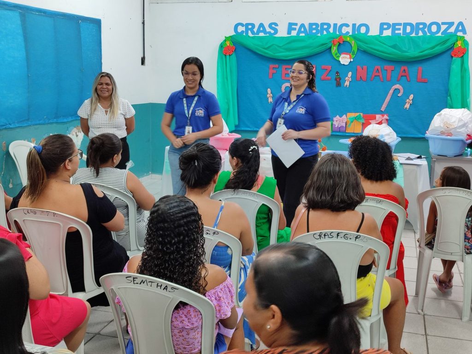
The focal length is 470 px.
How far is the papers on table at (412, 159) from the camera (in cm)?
487.5
